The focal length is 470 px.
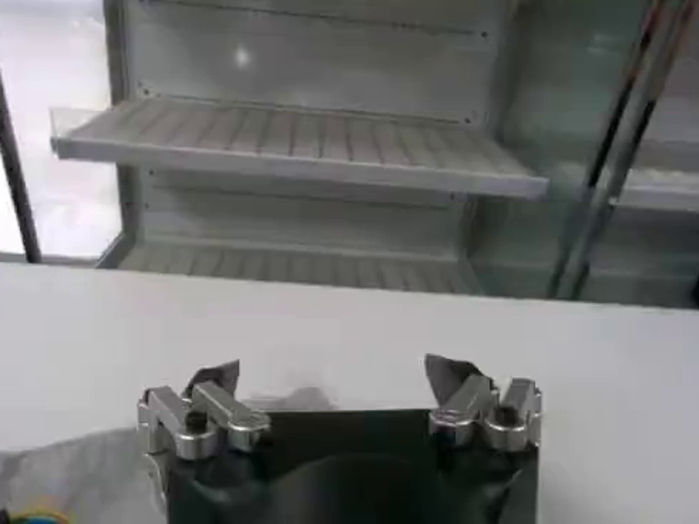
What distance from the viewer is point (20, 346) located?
0.796ft

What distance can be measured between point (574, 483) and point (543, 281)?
29.04 inches

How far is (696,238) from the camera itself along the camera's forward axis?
1343 mm

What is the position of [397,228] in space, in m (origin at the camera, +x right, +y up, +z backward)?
(0.130, 0.091, -1.283)

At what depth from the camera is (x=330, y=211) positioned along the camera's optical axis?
1250 millimetres

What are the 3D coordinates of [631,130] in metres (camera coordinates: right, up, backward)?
(0.434, 0.203, -0.739)

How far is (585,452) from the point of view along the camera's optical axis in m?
0.237

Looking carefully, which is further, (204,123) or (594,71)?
(204,123)

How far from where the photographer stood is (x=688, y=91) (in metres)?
1.201

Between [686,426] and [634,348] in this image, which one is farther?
[634,348]

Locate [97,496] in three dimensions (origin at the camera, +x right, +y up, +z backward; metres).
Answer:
(-0.101, -0.094, -0.178)

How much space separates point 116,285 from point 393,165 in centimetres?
61.2

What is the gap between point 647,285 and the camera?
4.361 feet

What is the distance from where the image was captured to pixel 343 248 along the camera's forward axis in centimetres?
129.8

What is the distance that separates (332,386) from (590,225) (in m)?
0.704

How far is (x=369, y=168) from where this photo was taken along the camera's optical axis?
2.729 ft

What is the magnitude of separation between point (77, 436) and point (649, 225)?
1.462 metres

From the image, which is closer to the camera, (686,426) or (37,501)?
(37,501)

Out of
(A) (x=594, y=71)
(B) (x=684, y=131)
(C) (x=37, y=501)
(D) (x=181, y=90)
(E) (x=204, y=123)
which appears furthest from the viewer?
(B) (x=684, y=131)

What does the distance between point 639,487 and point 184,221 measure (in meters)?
1.196

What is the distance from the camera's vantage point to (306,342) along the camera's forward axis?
0.280m

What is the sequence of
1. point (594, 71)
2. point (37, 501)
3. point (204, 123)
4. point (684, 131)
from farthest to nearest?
1. point (684, 131)
2. point (204, 123)
3. point (594, 71)
4. point (37, 501)

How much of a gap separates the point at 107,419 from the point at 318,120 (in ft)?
3.015
